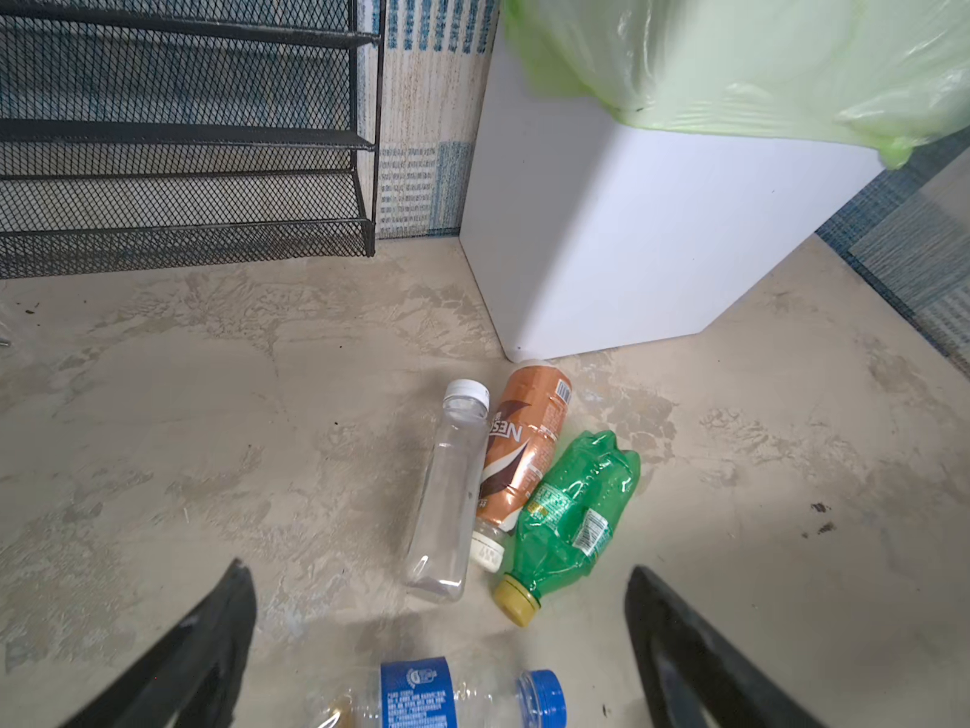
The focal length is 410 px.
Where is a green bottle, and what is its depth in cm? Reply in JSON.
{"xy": [569, 517], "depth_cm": 32.3}
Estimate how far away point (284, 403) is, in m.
0.373
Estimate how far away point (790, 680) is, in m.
0.312
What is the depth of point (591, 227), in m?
0.288
